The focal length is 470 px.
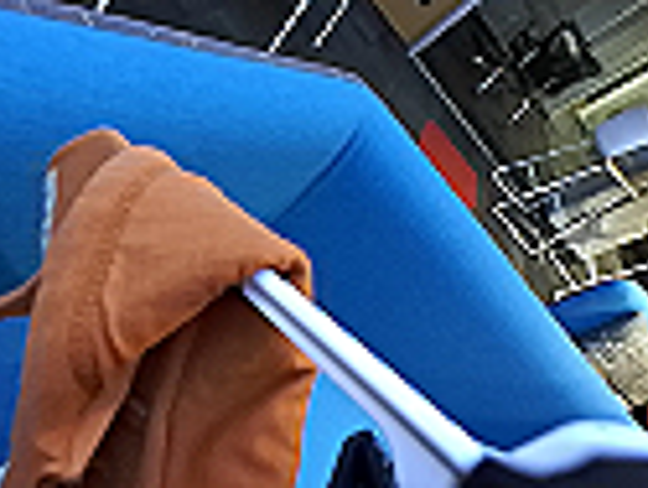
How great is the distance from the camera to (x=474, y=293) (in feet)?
2.518

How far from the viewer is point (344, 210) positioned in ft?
2.439

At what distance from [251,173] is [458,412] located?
2.125 feet

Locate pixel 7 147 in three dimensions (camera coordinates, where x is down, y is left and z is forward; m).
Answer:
(-0.074, 0.243, 0.358)

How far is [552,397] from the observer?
860 mm

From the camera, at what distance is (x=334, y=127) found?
2.159 feet

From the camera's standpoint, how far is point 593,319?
1.552m

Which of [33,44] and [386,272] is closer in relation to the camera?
[33,44]

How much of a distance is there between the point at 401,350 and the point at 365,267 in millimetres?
196

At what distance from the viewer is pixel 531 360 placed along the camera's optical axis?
828 mm

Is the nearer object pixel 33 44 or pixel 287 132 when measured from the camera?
pixel 33 44

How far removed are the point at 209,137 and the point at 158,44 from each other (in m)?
0.106

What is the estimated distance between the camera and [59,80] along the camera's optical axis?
1.187 feet

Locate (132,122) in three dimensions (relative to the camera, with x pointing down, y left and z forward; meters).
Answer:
(-0.110, 0.174, 0.424)

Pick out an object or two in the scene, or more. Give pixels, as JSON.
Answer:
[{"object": "white hanger", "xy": [344, 371]}]

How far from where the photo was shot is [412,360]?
0.877 meters

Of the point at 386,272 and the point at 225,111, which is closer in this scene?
the point at 225,111

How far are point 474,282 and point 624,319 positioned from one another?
3.498 feet
